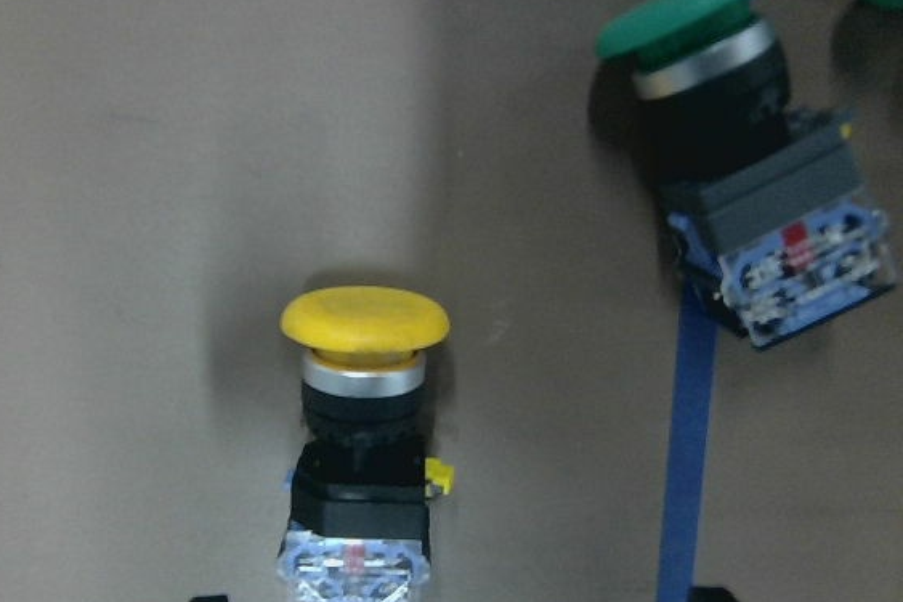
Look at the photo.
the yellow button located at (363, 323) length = 0.04 meters.
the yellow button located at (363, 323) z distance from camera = 0.16 meters.
